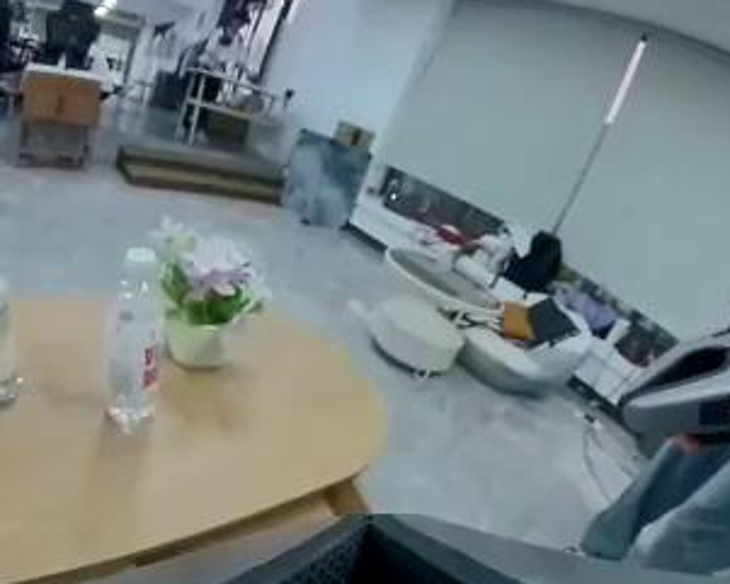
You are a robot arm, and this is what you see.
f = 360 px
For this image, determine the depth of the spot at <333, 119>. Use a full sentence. The camera is separated from the spot at <333, 119> by 383.8 cm.
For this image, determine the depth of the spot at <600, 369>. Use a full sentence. The camera is separated from the spot at <600, 369> by 216.4 cm.
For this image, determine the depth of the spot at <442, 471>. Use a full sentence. The camera is separated from the spot at <442, 471> by 114.9 cm.
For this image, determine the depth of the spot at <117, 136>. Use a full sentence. The camera is separated from the spot at <117, 136> by 324.1 cm.
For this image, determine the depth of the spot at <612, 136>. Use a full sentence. The camera is separated from the spot at <612, 136> by 231.3 cm.
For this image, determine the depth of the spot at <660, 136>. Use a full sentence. The camera is separated from the spot at <660, 136> by 209.8 cm.
